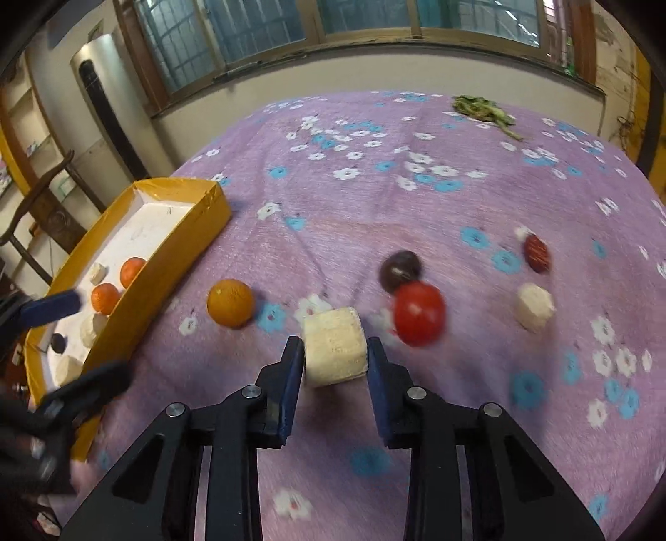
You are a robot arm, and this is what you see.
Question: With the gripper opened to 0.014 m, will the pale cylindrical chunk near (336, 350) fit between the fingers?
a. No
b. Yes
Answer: a

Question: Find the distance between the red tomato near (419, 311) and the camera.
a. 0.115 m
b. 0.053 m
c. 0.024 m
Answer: a

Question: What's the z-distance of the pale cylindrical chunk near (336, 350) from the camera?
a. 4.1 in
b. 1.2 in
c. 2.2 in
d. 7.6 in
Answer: a

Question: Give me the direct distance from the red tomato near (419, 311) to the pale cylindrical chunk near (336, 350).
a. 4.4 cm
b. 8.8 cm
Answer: a

